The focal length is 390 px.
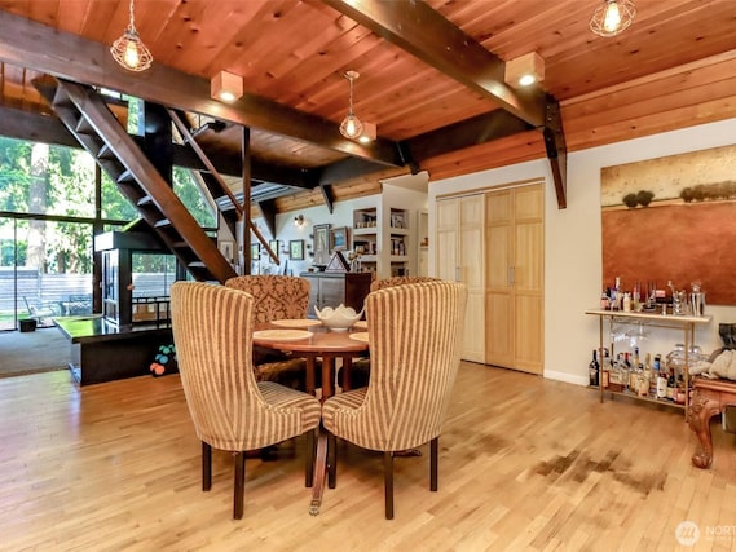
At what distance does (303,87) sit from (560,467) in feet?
10.8

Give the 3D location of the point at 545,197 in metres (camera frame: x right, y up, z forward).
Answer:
(1.85, 0.82, 4.06)

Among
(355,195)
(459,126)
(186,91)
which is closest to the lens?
(186,91)

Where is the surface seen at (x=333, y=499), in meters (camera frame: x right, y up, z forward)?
(-0.17, -1.09, 1.93)

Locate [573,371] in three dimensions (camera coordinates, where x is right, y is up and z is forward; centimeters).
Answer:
(205, -95, 386)

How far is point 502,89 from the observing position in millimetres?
2806

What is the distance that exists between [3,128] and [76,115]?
1155 millimetres

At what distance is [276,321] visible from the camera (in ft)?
9.73

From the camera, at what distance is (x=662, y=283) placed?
3255 mm

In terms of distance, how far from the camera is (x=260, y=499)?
1940 millimetres

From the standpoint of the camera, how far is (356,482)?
209cm

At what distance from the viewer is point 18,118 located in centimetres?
465

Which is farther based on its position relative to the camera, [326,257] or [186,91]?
[326,257]

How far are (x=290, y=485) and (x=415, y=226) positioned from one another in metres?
4.85

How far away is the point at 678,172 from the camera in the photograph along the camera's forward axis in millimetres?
3174

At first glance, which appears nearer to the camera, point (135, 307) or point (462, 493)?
point (462, 493)

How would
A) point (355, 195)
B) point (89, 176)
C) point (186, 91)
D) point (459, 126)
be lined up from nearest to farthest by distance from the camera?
point (186, 91)
point (459, 126)
point (355, 195)
point (89, 176)

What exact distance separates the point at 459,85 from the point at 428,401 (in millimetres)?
2660

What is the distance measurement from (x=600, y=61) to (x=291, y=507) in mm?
3471

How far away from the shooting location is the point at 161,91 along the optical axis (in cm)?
292

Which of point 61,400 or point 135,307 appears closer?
point 61,400

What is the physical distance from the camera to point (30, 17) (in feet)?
7.95

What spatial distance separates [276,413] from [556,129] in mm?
3368
